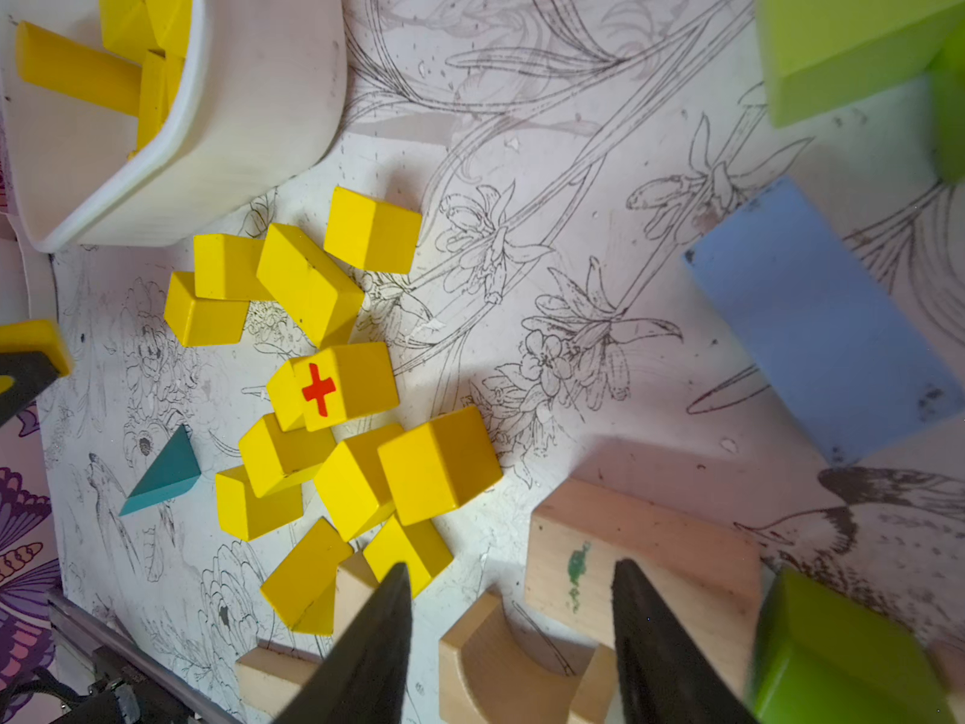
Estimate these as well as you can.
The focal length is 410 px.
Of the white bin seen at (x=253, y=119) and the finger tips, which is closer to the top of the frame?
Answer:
the white bin seen at (x=253, y=119)
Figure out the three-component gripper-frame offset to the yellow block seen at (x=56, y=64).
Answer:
left: 261 millimetres, then up: 123 millimetres, then forward: 211 millimetres
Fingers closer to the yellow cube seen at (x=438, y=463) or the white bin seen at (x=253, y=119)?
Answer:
the yellow cube
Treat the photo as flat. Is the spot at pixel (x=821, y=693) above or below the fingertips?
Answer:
below
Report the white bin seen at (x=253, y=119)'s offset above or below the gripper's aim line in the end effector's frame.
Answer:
up: 93 millimetres
